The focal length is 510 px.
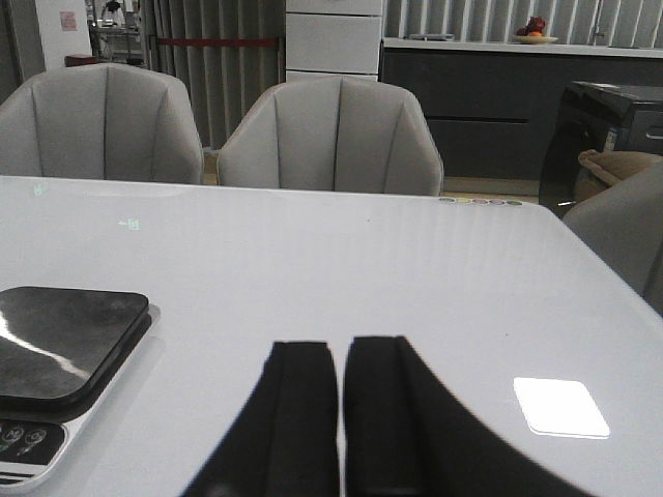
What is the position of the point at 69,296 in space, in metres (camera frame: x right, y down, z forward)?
(-0.227, 0.053, 0.452)

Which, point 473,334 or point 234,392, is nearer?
point 234,392

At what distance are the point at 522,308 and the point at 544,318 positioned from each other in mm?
24

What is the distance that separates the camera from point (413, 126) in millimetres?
1068

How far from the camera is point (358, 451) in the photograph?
8.2 centimetres

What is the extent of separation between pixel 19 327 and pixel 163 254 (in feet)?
0.779

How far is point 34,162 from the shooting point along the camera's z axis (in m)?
1.130

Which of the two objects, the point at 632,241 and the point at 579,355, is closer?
the point at 579,355

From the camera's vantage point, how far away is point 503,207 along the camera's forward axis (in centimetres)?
83.8

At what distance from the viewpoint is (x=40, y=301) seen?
44.3cm

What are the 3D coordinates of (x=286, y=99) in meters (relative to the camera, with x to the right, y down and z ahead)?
(-0.094, -0.306, 1.144)

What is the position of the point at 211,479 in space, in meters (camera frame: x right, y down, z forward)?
(-0.017, 0.035, 0.074)

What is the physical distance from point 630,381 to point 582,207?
1.286 ft

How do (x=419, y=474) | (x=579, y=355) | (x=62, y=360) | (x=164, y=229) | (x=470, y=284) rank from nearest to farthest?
(x=419, y=474) < (x=62, y=360) < (x=579, y=355) < (x=470, y=284) < (x=164, y=229)

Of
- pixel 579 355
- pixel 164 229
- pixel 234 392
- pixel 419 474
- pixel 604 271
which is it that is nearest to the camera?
pixel 419 474

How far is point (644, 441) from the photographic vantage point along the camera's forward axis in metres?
0.367

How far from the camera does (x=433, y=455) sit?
2.96 inches

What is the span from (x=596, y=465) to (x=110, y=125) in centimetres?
114.1

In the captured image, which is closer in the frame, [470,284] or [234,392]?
[234,392]

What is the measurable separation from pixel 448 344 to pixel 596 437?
13.9 cm

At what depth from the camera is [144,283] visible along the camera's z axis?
0.561 meters

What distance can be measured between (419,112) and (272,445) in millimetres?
1082

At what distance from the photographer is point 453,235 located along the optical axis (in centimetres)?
71.7
